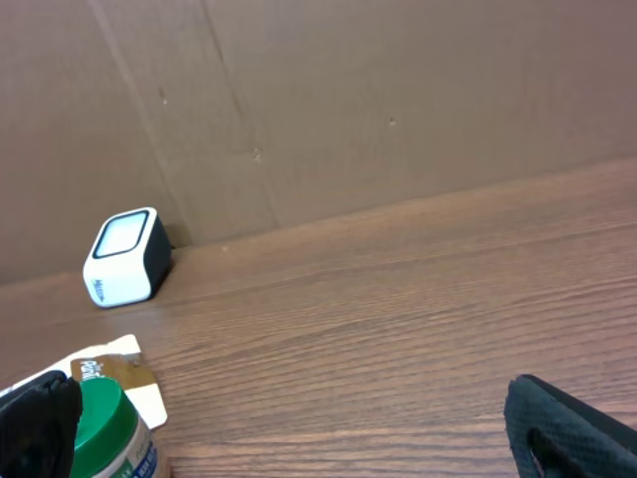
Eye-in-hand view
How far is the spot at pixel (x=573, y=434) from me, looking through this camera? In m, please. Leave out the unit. 0.074
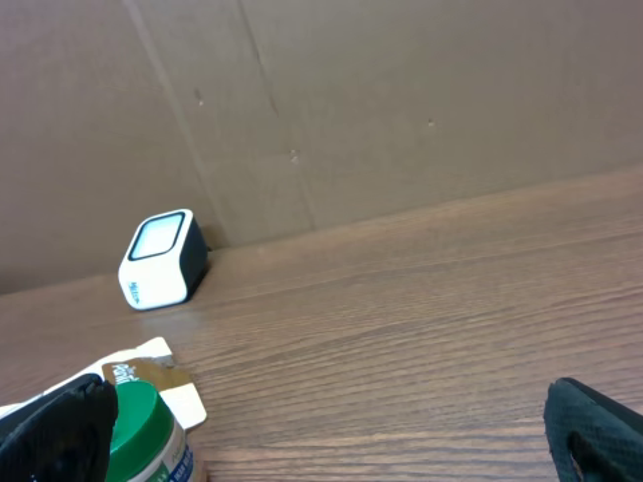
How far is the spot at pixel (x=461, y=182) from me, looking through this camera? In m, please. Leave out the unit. 0.592
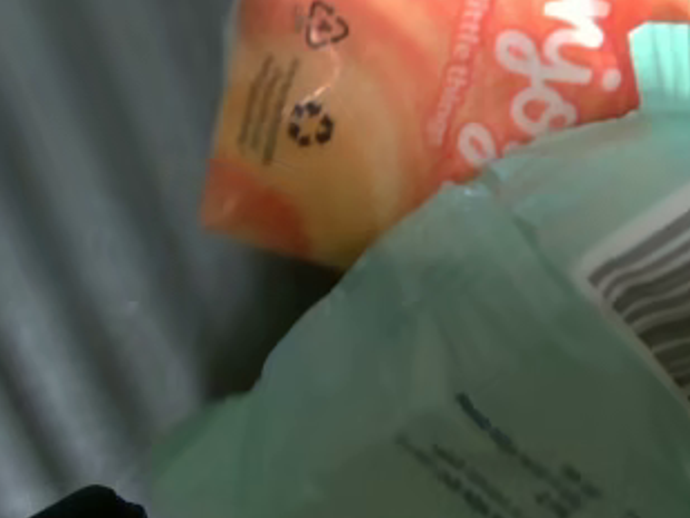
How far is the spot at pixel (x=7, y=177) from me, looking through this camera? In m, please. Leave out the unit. 0.108
